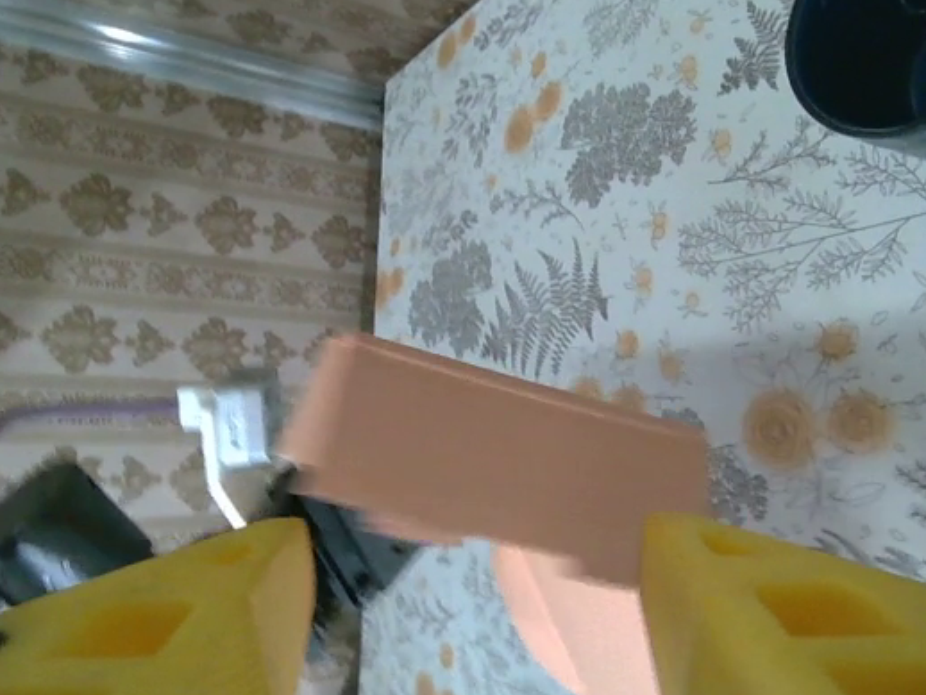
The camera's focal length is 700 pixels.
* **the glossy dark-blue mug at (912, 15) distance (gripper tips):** 11.9 in
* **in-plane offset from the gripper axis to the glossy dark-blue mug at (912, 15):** right 7.2 in, up 2.0 in
